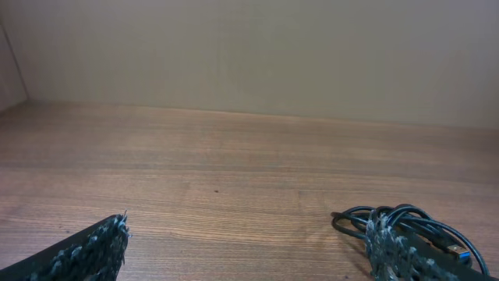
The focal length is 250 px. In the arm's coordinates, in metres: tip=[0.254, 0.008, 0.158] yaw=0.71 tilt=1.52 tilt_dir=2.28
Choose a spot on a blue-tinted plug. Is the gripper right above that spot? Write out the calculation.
Blue-tinted plug: at (458, 250)
Spot straight below the gripper: below the picture
Error right in the picture ≈ 0.230 m
Error up in the picture ≈ 0.111 m
Picture right, in the arm's axes = (cos(yaw), sin(yaw)) = (cos(0.71), sin(0.71)) = (0.758, 0.652)
Picture up, in the arm's axes = (-sin(yaw), cos(yaw)) = (-0.652, 0.758)
Move = error right × picture right + error up × picture up = 0.230 × (0.758, 0.652) + 0.111 × (-0.652, 0.758) = (0.102, 0.234) m
New position = tip + move = (0.254, 0.008) + (0.102, 0.234) = (0.356, 0.242) m
Distance to move = √(0.102² + 0.234²) = 0.255 m
Lined up (within 0.02 m)? 0.255 ≥ 0.02, so no
